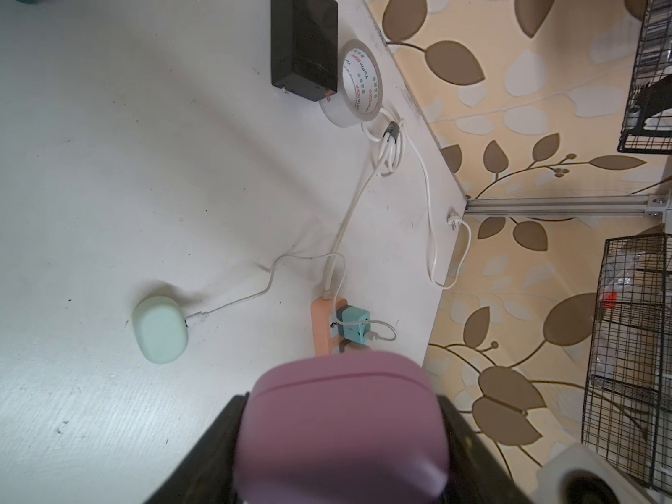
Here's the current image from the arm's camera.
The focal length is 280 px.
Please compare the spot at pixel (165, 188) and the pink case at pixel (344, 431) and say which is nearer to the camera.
pink case at pixel (344, 431)
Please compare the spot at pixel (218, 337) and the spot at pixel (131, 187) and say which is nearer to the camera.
spot at pixel (131, 187)
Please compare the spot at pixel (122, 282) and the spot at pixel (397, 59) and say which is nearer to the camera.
spot at pixel (122, 282)
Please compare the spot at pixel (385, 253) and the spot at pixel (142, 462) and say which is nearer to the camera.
spot at pixel (142, 462)
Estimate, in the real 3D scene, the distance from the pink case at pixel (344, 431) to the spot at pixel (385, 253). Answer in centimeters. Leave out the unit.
48.7
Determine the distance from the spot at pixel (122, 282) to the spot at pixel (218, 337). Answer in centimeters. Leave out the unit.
11.1
